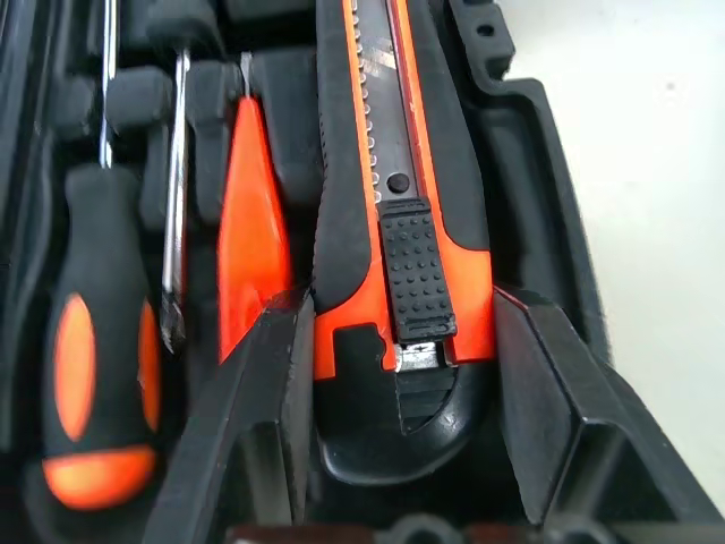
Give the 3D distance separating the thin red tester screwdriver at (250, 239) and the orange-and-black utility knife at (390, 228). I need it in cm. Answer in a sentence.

The thin red tester screwdriver at (250, 239) and the orange-and-black utility knife at (390, 228) sit about 3.4 centimeters from each other.

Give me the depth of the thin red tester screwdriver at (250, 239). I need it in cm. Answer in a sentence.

From the lens, the thin red tester screwdriver at (250, 239) is about 10.3 centimeters away.

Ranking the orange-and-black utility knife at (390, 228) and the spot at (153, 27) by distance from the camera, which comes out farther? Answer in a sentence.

Comparing how far the orange-and-black utility knife at (390, 228) and the spot at (153, 27) are from the camera, the farther is the spot at (153, 27).

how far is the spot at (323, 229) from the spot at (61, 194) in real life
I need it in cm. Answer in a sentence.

The actual distance between the spot at (61, 194) and the spot at (323, 229) is close to 7.6 centimeters.

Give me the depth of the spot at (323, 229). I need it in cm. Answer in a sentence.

Looking through the camera, the spot at (323, 229) is about 8.9 centimeters away.

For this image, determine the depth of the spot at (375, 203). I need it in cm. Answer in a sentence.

In this image, the depth of the spot at (375, 203) is roughly 9.1 centimeters.

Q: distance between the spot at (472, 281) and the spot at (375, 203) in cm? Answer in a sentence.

Measured in 3D, the distance from the spot at (472, 281) to the spot at (375, 203) is 2.5 centimeters.

